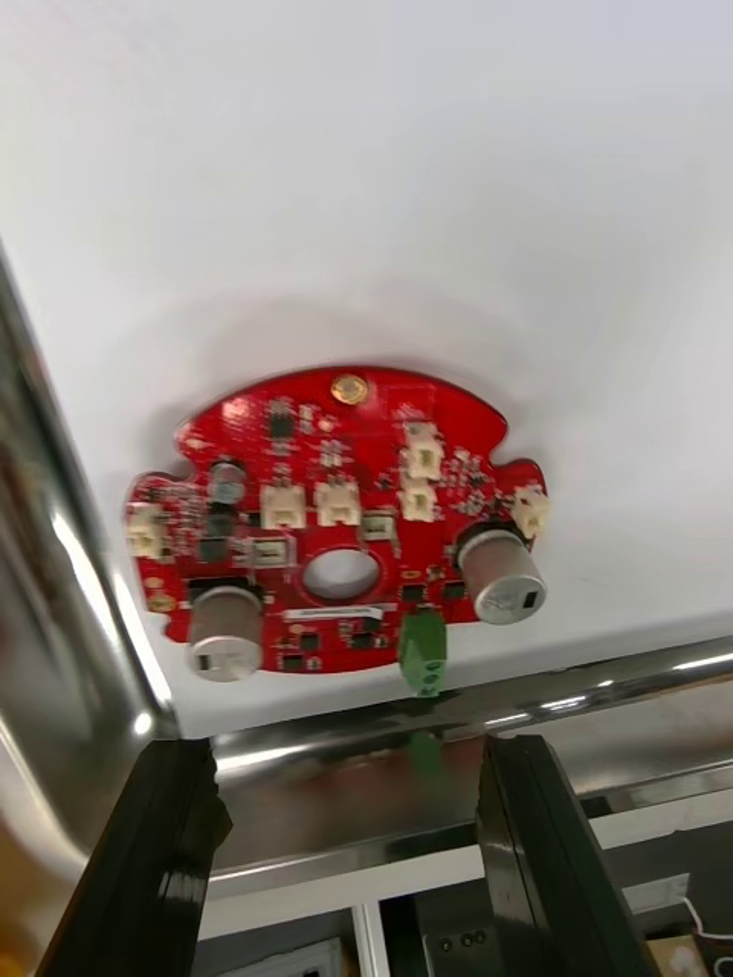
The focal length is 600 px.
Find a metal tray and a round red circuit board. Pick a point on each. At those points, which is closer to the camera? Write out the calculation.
Metal tray: pixel (458, 715), depth: about 17.0 cm
Round red circuit board: pixel (339, 527), depth: about 13.2 cm
Depths: 13.2 < 17.0
Answer: round red circuit board
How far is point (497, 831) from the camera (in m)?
0.090
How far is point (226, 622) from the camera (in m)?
0.128
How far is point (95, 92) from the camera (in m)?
0.100
